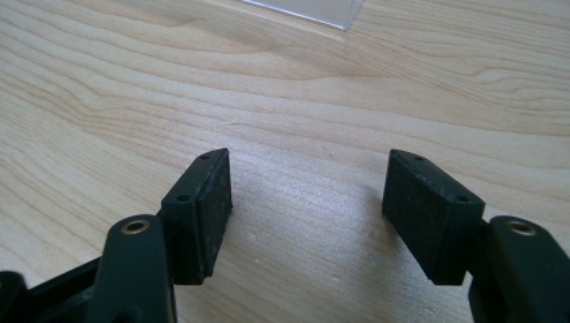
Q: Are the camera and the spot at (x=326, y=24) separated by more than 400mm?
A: no
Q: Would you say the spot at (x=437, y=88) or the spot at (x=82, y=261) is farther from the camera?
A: the spot at (x=437, y=88)
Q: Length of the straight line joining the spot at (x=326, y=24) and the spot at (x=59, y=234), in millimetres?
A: 155mm
